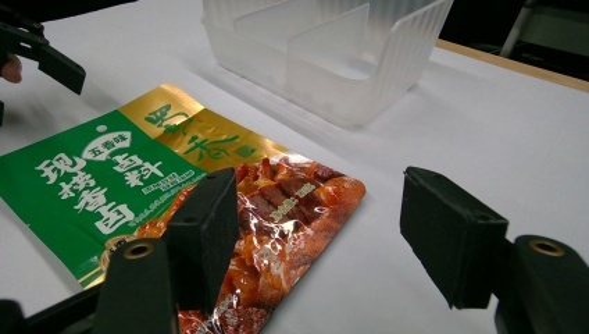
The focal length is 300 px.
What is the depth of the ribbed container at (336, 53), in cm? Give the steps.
Real size ≈ 22.3 cm
Edge pixels: (220, 64), (425, 64)
Size in pixels = 425 - 220 = 205 px
Depth = focal length × real size / size in pixels = 300 × 22.3 / 205 = 32.6 cm
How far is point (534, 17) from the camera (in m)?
1.281
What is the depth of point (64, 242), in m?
0.181
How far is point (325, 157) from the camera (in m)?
0.246
